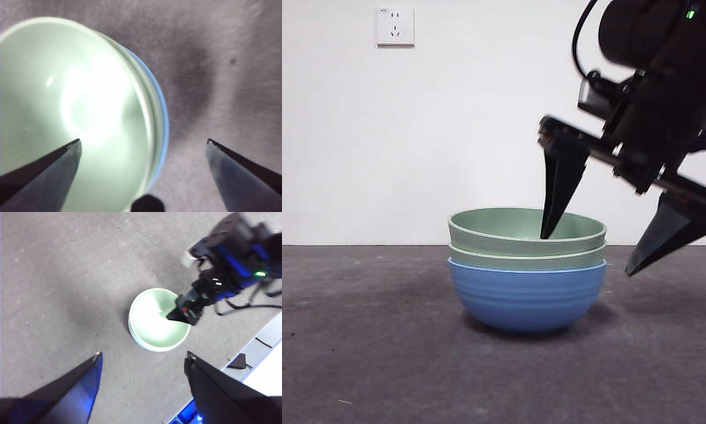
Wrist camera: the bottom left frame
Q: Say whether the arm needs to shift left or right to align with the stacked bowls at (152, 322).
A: Right.
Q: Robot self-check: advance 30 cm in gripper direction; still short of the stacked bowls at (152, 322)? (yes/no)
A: Yes.
